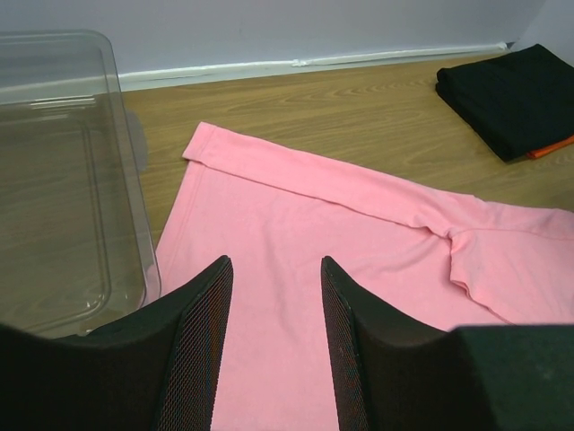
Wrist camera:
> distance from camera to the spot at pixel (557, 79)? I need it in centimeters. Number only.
68.2
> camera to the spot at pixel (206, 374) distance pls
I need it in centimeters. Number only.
10.5
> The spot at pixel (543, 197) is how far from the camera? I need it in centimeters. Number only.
56.4
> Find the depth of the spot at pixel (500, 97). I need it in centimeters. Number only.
63.7
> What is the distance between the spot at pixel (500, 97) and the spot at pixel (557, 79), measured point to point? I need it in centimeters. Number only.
15.6
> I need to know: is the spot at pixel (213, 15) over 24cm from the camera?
yes
